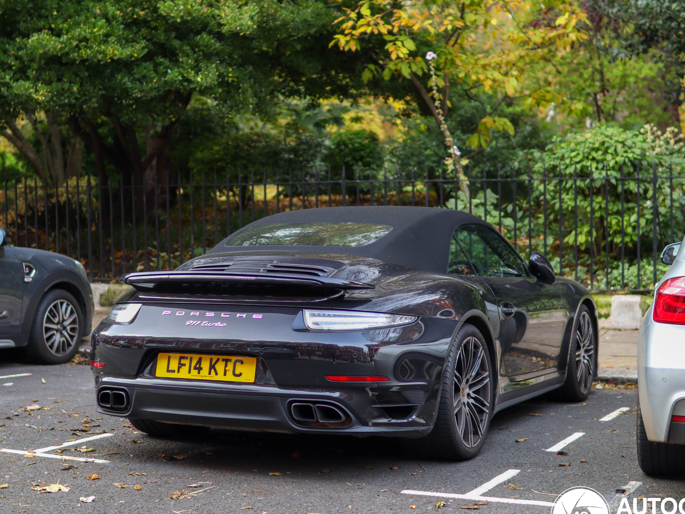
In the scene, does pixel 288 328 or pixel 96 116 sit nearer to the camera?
pixel 288 328

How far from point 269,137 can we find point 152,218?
340 centimetres

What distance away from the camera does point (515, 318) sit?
5.38m

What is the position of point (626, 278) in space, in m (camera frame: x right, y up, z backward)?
(3.48, -0.26, -11.11)

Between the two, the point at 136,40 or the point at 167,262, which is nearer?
the point at 136,40

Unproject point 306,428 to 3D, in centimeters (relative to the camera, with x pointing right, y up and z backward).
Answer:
(-17, -79, -415)

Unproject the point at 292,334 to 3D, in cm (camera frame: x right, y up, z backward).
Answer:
(-23, -36, -415)

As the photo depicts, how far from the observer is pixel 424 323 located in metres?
4.33

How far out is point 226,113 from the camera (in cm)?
1191

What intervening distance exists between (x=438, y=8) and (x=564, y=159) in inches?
110

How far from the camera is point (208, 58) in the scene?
35.8ft

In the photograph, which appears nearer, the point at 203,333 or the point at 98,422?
the point at 203,333

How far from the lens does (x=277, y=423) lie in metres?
4.16

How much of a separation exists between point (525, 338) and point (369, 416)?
1.70 meters

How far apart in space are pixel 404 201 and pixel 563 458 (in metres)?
9.22

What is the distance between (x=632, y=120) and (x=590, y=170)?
28.8 feet

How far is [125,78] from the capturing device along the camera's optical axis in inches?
411

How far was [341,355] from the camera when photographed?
4.10 m

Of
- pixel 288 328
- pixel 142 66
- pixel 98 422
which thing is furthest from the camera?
pixel 142 66

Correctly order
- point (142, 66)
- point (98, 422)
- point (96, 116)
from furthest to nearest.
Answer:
point (96, 116) → point (142, 66) → point (98, 422)

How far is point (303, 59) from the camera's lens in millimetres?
12500

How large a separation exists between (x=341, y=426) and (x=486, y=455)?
111 cm

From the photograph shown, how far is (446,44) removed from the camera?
485 inches
